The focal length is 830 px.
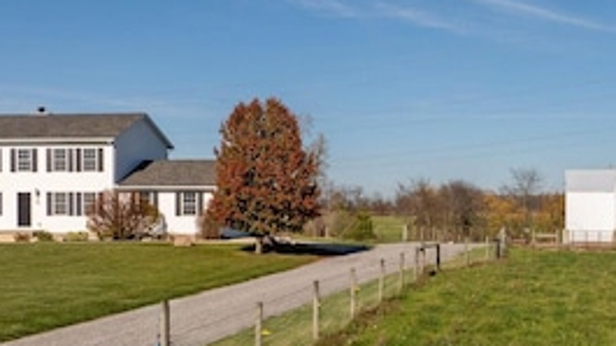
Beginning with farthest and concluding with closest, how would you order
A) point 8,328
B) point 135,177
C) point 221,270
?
point 135,177 → point 221,270 → point 8,328

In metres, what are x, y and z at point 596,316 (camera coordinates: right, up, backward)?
(5.70, -2.85, -15.63)

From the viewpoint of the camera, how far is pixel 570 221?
50028mm

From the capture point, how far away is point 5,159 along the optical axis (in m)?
49.7

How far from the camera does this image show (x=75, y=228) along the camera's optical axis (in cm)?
4789

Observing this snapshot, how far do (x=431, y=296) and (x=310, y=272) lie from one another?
37.7ft

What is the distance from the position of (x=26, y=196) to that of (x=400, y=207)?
1490 inches

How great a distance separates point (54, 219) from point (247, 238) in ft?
35.9

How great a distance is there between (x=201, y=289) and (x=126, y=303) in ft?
12.9

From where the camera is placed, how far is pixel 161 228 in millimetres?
46840

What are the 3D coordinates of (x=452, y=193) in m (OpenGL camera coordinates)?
(12.46, -1.81, -70.46)

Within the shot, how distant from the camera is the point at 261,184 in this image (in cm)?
3761

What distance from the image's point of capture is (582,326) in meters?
14.4

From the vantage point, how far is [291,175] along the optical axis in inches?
1479

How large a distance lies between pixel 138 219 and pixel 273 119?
11306 mm

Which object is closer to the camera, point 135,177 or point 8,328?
point 8,328

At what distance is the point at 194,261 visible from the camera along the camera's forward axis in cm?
3419

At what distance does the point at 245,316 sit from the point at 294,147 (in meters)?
20.5

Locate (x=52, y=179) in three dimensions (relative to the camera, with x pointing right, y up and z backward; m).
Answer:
(-13.96, -0.53, -48.90)

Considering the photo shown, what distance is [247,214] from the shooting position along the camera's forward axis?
37496 mm

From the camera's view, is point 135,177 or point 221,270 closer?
point 221,270

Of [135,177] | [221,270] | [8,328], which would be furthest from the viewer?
[135,177]
